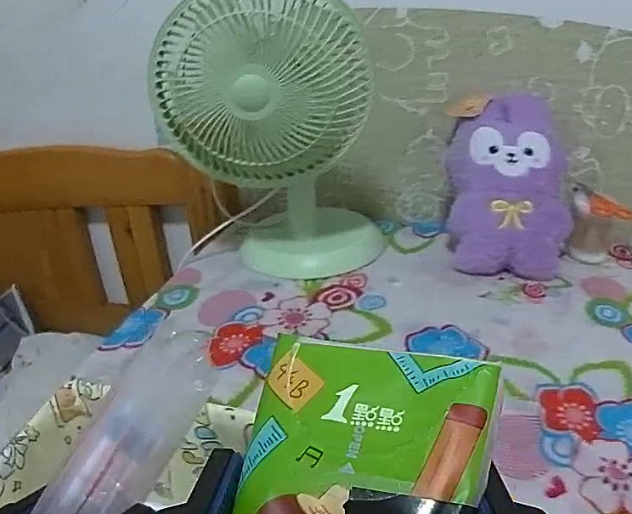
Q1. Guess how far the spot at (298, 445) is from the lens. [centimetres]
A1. 10.1

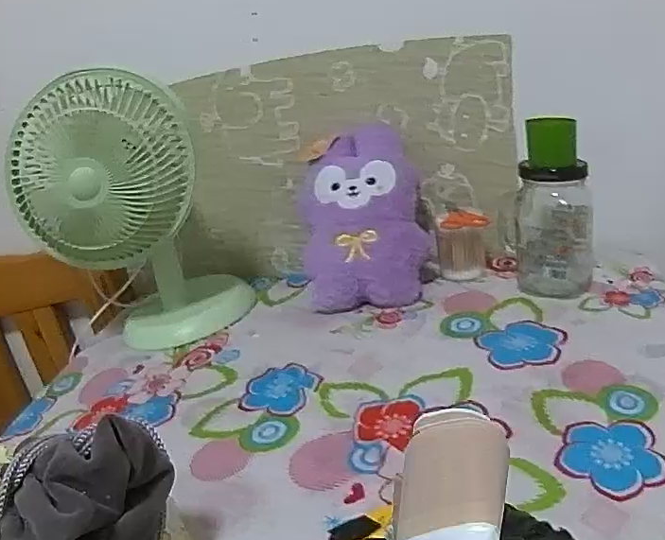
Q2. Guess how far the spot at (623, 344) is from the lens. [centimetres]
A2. 47.2

